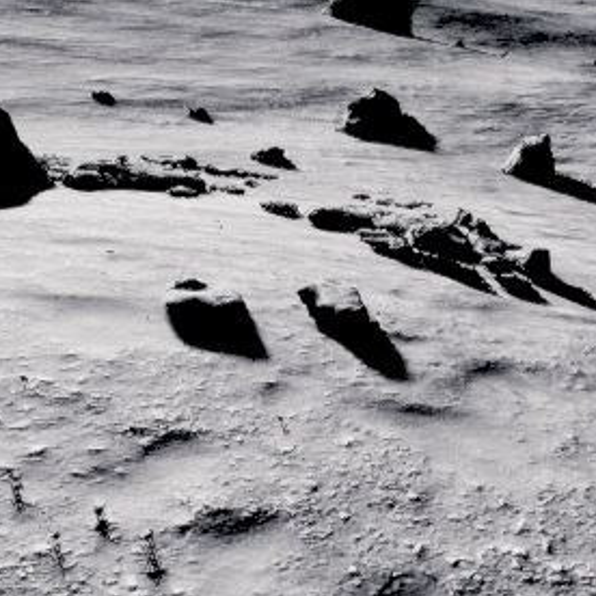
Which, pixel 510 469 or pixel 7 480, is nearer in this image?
pixel 7 480

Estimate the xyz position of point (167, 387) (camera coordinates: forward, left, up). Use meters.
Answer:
(6.77, 1.09, -0.74)

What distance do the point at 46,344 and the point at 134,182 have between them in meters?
11.1

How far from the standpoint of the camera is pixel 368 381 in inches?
296

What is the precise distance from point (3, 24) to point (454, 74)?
1615 inches

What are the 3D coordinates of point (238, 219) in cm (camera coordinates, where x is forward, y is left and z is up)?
(1440, 110, 166)

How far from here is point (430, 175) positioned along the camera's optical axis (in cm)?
2919

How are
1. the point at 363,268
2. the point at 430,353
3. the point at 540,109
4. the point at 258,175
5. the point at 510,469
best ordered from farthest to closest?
the point at 540,109
the point at 258,175
the point at 363,268
the point at 430,353
the point at 510,469

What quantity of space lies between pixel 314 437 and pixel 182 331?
90.9 inches

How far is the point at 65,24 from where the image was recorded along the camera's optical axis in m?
69.1

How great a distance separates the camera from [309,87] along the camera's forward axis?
51138mm

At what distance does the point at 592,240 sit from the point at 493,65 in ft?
169

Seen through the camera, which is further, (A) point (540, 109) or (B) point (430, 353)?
(A) point (540, 109)

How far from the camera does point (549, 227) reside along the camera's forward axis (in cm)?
2130

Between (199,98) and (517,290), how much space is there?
37.5 meters

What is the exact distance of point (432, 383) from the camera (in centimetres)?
770

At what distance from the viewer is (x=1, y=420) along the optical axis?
19.5 ft

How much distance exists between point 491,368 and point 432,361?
0.77 metres

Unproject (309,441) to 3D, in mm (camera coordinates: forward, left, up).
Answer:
(6237, -159, -1174)

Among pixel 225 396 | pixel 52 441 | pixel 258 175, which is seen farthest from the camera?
pixel 258 175

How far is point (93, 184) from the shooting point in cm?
1695

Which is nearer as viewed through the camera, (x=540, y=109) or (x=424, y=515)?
(x=424, y=515)

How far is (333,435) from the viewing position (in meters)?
6.39
